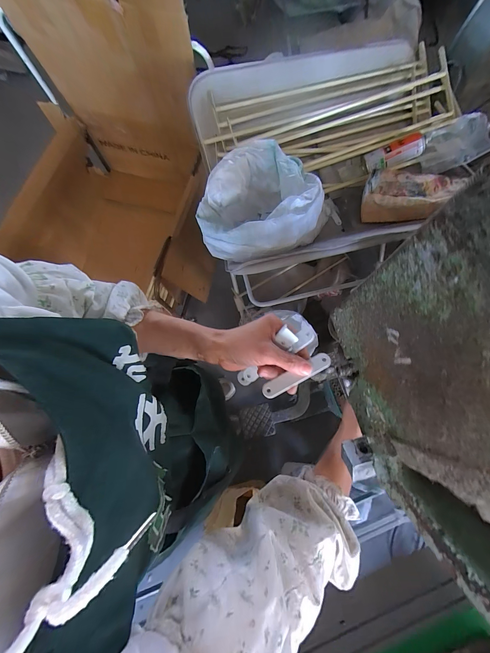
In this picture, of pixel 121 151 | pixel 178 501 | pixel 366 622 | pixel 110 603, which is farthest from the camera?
pixel 121 151

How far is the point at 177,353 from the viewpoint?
348mm

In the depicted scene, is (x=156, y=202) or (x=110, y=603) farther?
(x=156, y=202)

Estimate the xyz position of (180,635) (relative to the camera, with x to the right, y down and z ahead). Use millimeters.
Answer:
(-43, 212, 207)

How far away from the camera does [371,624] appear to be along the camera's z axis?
0.517m

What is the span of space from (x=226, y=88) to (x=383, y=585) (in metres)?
1.366

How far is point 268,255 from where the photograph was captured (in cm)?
58.9

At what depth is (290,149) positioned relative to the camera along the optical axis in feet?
2.538

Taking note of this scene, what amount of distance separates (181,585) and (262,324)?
0.783 feet

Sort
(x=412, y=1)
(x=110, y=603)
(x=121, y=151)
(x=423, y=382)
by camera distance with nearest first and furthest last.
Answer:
(x=423, y=382)
(x=110, y=603)
(x=121, y=151)
(x=412, y=1)

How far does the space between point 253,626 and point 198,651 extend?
3.9 centimetres

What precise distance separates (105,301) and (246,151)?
46.7 cm

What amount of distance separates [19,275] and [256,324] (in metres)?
0.247

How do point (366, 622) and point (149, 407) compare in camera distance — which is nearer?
point (149, 407)

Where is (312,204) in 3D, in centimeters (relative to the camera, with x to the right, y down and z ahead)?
(14.3, -26.0, 52.0)

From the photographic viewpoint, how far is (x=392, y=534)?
1.090 m

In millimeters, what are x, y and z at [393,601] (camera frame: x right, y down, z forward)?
(290, 523, 545)

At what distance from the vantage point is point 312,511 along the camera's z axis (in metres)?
0.309

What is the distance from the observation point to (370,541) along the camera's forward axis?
1095mm

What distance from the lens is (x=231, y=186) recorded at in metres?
0.588

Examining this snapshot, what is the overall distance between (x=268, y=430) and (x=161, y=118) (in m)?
1.385

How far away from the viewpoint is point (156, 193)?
150.5 centimetres
